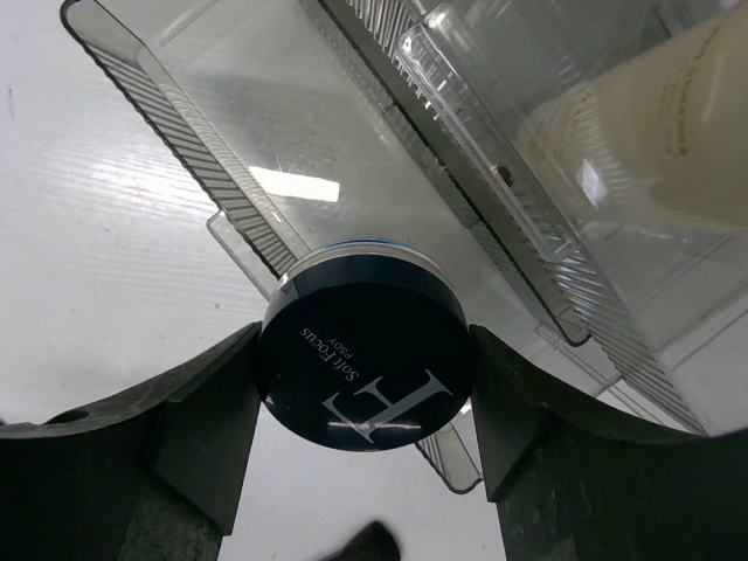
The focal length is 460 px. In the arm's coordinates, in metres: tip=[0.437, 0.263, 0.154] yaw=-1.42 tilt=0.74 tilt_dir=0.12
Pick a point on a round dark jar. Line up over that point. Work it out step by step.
Round dark jar: at (366, 362)
Going straight down, the gripper lands at: (366, 336)
Error right in the picture ≈ 0.000 m
Error up in the picture ≈ -0.002 m
Picture right, in the arm's axes = (cos(yaw), sin(yaw)) = (cos(-1.42), sin(-1.42)) = (0.150, -0.989)
Picture up, in the arm's axes = (-sin(yaw), cos(yaw)) = (0.989, 0.150)
Move = error right × picture right + error up × picture up = 0.000 × (0.150, -0.989) + (-0.002) × (0.989, 0.150) = (-0.002, 0.000) m
Target = tip + move = (0.437, 0.263) + (-0.002, 0.000) = (0.435, 0.263) m
Distance to move = √((-0.002)² + 0.000²) = 0.002 m
Lined up before the move (within 0.02 m)? 0.002 < 0.02, so yes
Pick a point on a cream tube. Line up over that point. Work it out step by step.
Cream tube: at (655, 129)
Going straight down, the gripper lands at: (366, 336)
Error right in the picture ≈ 0.057 m
Error up in the picture ≈ 0.055 m
Picture right, in the arm's axes = (cos(yaw), sin(yaw)) = (cos(-1.42), sin(-1.42)) = (0.150, -0.989)
Picture up, in the arm's axes = (-sin(yaw), cos(yaw)) = (0.989, 0.150)
Move = error right × picture right + error up × picture up = 0.057 × (0.150, -0.989) + 0.055 × (0.989, 0.150) = (0.063, -0.048) m
Target = tip + move = (0.437, 0.263) + (0.063, -0.048) = (0.500, 0.215) m
Distance to move = √(0.063² + (-0.048)²) = 0.079 m
Lined up before the move (within 0.02 m)? 0.079 ≥ 0.02, so no
